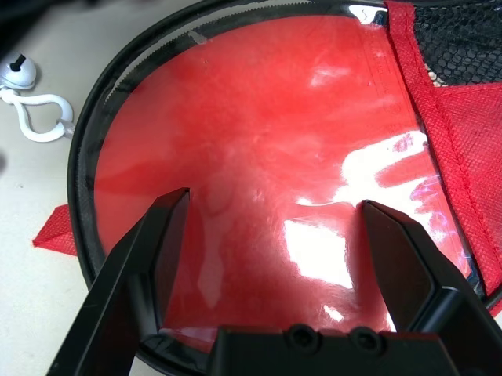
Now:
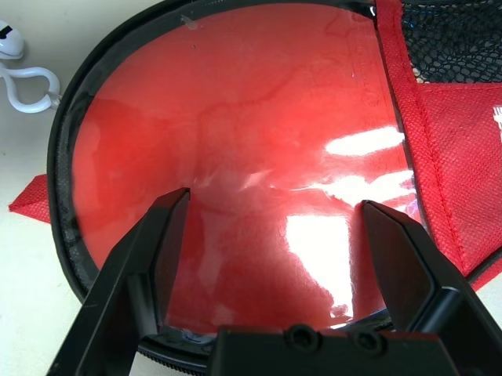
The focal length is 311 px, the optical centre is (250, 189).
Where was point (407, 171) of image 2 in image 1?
[435, 177]
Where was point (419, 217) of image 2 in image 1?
[450, 221]
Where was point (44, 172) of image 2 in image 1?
[65, 202]
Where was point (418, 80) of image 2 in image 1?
[435, 84]
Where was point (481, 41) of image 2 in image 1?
[492, 40]
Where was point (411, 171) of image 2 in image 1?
[438, 176]
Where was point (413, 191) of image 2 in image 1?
[442, 196]
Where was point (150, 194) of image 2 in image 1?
hidden
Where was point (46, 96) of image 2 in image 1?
[59, 124]
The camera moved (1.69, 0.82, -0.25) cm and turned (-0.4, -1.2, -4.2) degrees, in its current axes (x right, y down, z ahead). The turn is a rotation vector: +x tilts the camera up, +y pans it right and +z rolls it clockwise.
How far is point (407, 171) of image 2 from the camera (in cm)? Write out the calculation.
Same point in image 1: (435, 177)
Lens distortion: small
Corrected for the turn = (435, 177) rotated by (0.4, 1.2, 4.2) degrees = (444, 189)
Disparity in x = 444 − 407 = 37 px
Pixels from centre = 444 − 250 = 194 px
Depth = (focal length × move right − pixels from centre × move ahead) ÷ disparity = (311 × 1.69 − 194 × (-0.25)) ÷ 37 = (525.59 − (-48.5)) ÷ 37 = 574.09 ÷ 37 = 15.5 cm
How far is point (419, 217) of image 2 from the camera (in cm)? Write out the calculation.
Same point in image 1: (450, 221)
Lens distortion: small
Corrected for the turn = (450, 221) rotated by (0.4, 1.2, 4.2) degrees = (456, 234)
Disparity in x = 456 − 419 = 37 px
Pixels from centre = 456 − 250 = 206 px
Depth = (focal length × move right − pixels from centre × move ahead) ÷ disparity = (311 × 1.69 − 206 × (-0.25)) ÷ 37 = (525.59 − (-51.5)) ÷ 37 = 577.09 ÷ 37 = 15.6 cm
